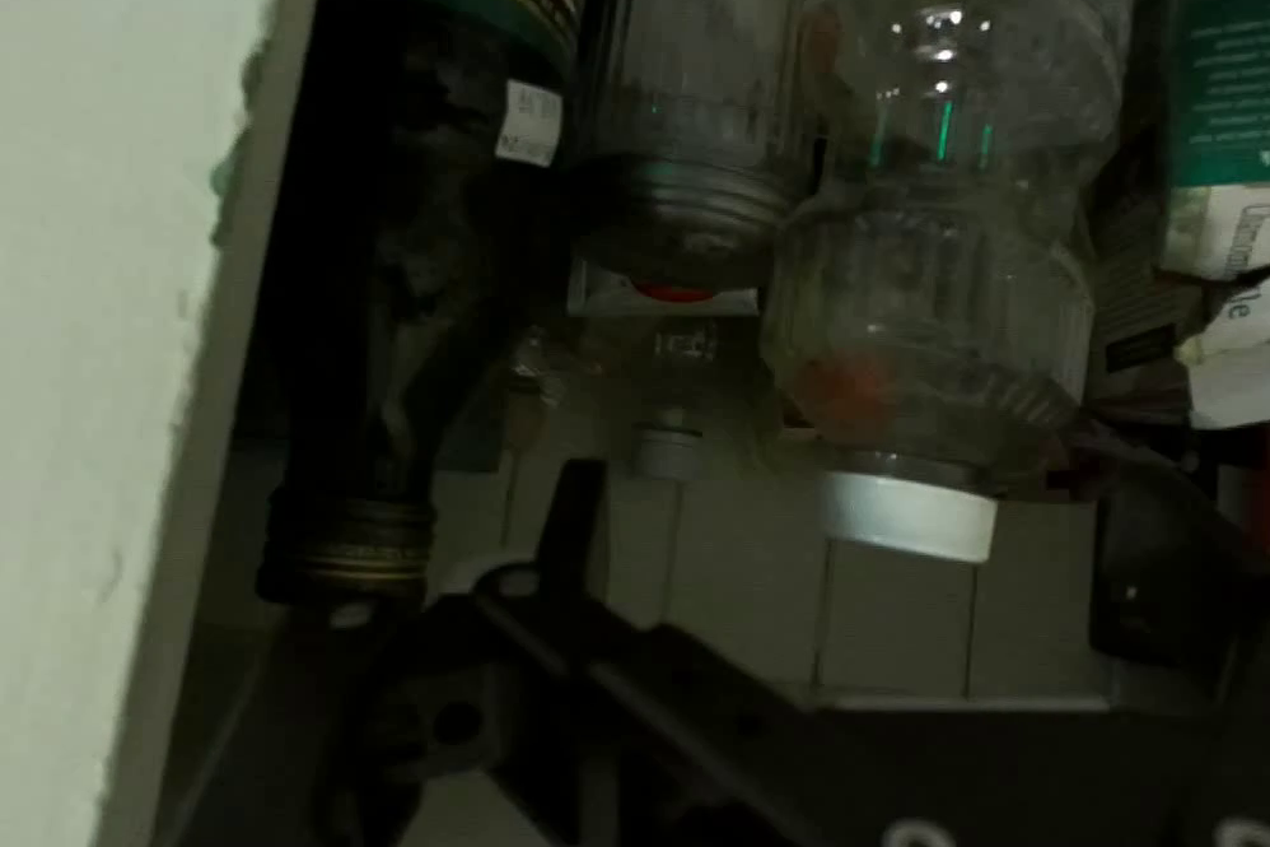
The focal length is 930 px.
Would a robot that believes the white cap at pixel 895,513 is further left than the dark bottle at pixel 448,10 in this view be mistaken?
Yes
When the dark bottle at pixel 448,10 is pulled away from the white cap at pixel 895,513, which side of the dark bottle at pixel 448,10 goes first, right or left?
Left
